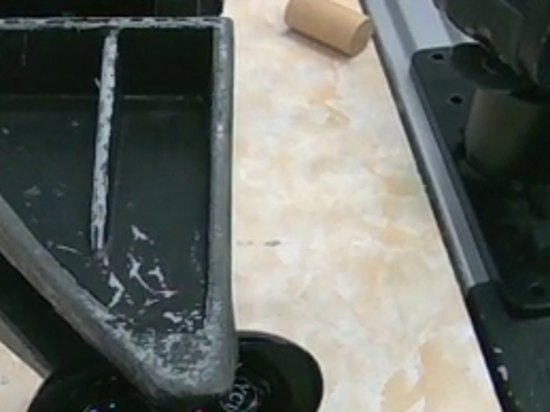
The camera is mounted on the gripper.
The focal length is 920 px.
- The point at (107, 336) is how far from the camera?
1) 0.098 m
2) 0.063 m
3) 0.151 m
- 3
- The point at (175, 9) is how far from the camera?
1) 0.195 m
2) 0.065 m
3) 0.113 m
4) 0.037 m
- 1
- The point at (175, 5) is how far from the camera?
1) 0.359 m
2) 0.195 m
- 2
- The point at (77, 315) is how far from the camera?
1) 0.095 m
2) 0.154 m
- 2
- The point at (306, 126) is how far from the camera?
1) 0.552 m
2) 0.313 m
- 1
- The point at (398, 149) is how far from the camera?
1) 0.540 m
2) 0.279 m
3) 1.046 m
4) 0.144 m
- 1
